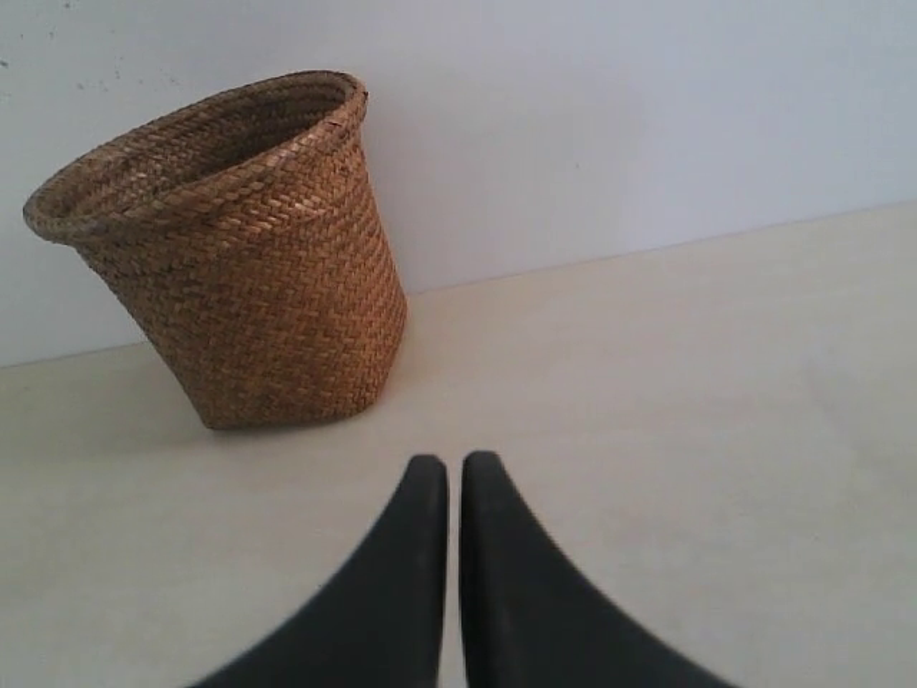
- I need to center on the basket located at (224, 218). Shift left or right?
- Left.
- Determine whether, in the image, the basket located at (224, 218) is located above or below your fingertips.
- Above.
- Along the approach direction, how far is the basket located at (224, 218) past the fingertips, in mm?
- 359mm.
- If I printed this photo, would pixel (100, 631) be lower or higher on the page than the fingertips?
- Lower.
